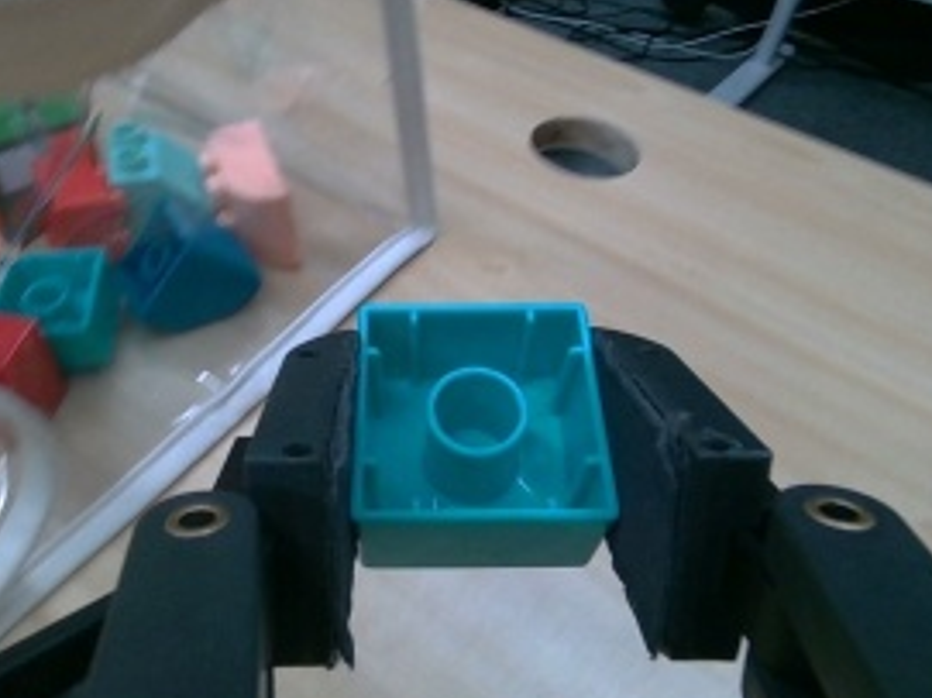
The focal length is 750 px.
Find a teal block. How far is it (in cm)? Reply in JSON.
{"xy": [479, 455], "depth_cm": 8.5}
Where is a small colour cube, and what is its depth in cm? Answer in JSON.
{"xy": [56, 287], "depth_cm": 22.5}
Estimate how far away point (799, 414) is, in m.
0.243
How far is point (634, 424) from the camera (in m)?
0.082
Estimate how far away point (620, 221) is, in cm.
30.5
